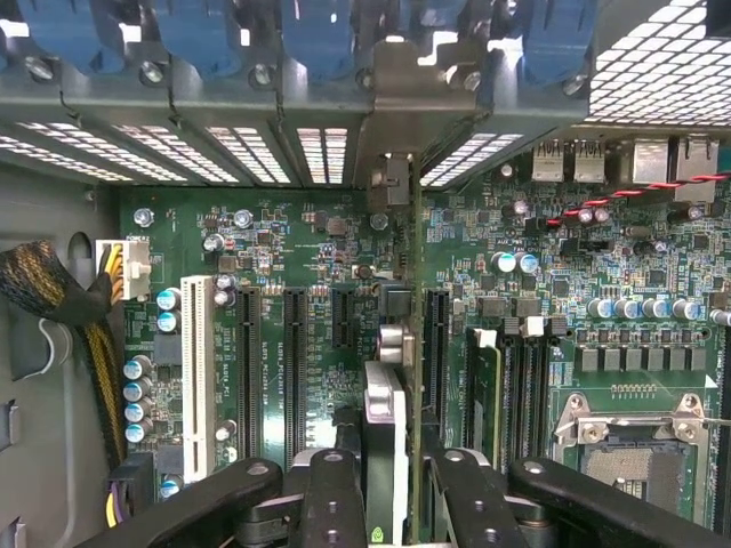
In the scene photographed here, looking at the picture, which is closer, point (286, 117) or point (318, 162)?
point (286, 117)

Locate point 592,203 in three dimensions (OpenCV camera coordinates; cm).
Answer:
(8.7, -2.9, 17.0)

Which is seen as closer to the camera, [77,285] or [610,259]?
[77,285]

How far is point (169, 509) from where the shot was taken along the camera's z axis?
0.08 meters

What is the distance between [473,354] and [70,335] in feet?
0.51

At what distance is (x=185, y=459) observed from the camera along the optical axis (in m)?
0.18

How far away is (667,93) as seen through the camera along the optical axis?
13.3 cm

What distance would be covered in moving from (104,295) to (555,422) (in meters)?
0.20

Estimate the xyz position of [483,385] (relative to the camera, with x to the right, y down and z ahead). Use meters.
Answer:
(0.049, 0.044, 0.185)

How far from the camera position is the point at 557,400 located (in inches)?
8.13

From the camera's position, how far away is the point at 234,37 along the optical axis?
7.8cm

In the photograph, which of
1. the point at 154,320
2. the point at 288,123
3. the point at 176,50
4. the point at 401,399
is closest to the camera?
the point at 176,50

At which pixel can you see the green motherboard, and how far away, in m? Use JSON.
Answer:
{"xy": [310, 240], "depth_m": 0.196}

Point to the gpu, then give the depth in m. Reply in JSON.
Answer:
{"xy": [387, 424], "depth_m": 0.123}

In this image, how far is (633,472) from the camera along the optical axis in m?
0.21

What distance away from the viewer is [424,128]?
0.10 m

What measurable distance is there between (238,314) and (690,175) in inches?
7.50

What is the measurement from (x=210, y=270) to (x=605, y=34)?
161 millimetres

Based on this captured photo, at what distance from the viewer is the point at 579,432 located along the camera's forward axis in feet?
0.67
